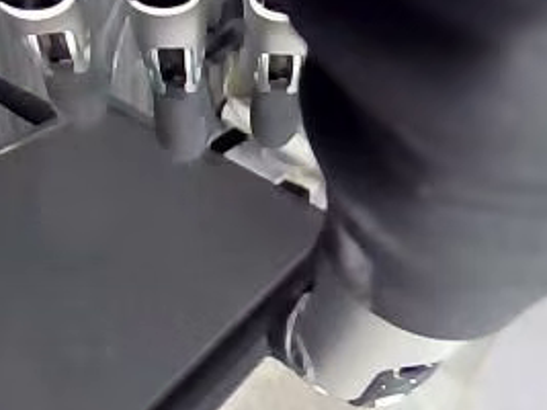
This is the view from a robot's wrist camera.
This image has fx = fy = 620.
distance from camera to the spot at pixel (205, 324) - 0.53 metres
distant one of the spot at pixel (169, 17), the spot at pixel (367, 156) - the spot at pixel (169, 17)
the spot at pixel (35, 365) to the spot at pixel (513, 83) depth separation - 0.41 metres
